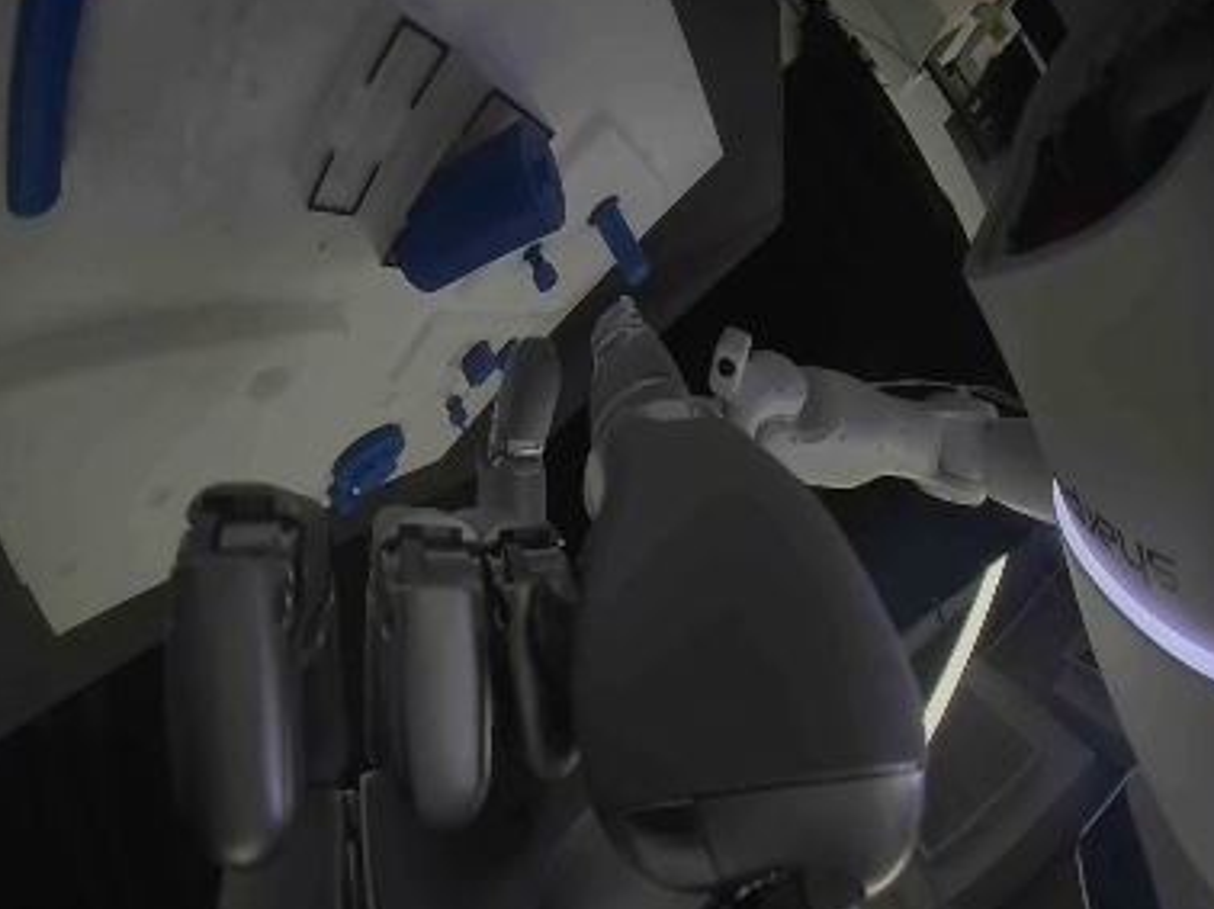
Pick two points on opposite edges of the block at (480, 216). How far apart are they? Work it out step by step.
Real span ≈ 3.2 cm
Edge pixels: (450, 164), (503, 256)
Span in the image = √((503 − 450)² + (256 − 164)²) = 106 px
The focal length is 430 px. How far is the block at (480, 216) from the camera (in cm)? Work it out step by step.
Depth = focal length × real span ÷ span in the image = 430 × 3.2 ÷ 106 = 13.0 cm
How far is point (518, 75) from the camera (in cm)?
13.3
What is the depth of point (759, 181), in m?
0.402
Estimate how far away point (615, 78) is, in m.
0.163
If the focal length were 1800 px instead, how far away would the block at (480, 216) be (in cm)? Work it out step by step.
Depth = focal length × real span ÷ span in the image = 1800 × 3.2 ÷ 106 = 54.3 cm
